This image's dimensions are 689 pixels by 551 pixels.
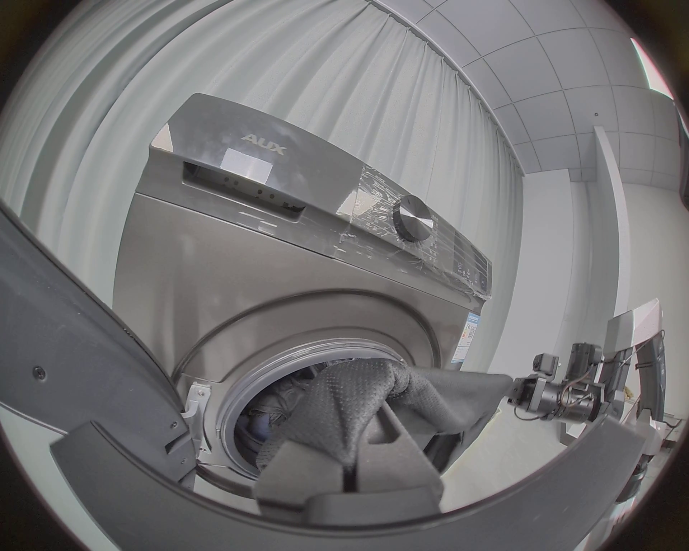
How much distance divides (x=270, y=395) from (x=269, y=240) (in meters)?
0.403

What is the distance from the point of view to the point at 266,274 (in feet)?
0.557

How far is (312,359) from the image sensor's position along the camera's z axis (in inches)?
8.01

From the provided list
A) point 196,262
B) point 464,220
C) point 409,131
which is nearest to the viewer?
point 196,262

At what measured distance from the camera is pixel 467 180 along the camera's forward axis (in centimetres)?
108.1

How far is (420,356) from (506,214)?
2053 millimetres

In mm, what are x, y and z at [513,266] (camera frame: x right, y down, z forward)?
(1914, -82, 1659)

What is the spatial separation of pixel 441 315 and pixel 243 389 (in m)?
0.305

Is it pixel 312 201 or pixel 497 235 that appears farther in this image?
pixel 497 235

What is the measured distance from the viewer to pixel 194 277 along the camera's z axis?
14.3 cm

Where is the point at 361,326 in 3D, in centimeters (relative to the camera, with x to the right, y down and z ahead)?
(2.3, 6.7, 23.4)

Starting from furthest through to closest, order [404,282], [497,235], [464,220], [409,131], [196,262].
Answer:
[497,235] > [464,220] > [409,131] > [404,282] > [196,262]

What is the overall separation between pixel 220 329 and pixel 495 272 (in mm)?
1936

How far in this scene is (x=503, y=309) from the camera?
1619 mm

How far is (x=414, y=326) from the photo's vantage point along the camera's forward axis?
0.270 meters

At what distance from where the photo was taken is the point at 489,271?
0.353 metres

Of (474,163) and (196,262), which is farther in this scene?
(474,163)

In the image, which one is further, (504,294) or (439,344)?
(504,294)

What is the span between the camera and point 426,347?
29.1cm

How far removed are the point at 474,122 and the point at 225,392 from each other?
7.280 ft

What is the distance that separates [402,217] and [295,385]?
470 mm

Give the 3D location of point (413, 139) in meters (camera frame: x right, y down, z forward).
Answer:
(0.380, -0.735, 0.850)

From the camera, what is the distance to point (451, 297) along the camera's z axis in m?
0.290
